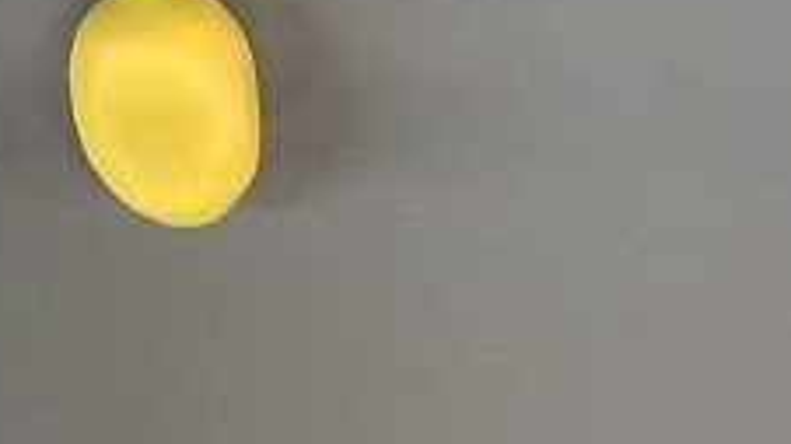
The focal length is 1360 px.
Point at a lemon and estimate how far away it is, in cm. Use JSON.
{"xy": [159, 50], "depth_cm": 43.7}
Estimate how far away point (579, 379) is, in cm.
53.4
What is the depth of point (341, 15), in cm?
48.4
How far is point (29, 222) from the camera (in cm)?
50.9
